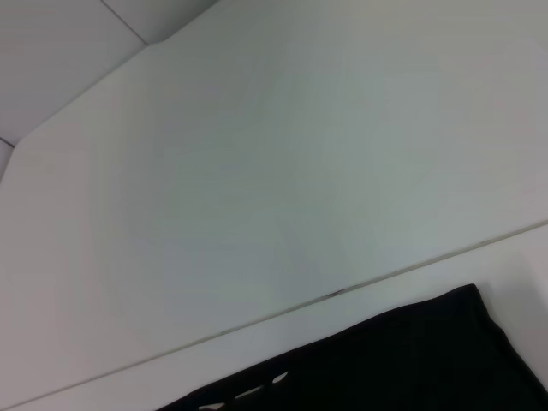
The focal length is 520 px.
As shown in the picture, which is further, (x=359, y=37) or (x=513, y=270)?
(x=359, y=37)

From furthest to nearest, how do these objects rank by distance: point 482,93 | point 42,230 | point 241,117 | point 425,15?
point 42,230, point 241,117, point 425,15, point 482,93

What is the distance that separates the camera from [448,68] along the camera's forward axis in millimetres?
448

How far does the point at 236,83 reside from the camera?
2.158ft

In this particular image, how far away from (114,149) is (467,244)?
581mm

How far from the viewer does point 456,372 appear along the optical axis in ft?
1.013

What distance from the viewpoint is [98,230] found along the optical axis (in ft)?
2.242

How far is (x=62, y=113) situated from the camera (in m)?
1.005

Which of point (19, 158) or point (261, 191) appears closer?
point (261, 191)

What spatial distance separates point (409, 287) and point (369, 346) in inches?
1.96

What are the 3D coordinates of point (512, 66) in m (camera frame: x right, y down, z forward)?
(0.181, -0.109, 0.407)

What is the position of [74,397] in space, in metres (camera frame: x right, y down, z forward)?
(-0.208, 0.194, 0.532)

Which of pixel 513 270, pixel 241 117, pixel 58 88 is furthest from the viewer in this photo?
pixel 58 88

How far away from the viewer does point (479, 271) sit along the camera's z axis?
339mm

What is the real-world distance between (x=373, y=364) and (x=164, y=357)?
0.719ft

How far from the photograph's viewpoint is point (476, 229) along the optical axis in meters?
0.356

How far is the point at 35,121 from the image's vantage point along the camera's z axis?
1.040 m

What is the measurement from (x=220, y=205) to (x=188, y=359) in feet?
0.536

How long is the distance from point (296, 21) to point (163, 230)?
30.2 centimetres

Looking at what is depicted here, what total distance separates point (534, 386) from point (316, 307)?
162 millimetres

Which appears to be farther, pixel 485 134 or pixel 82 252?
pixel 82 252

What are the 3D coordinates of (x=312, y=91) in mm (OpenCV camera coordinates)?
(35, -122, 551)

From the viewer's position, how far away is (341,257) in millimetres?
414
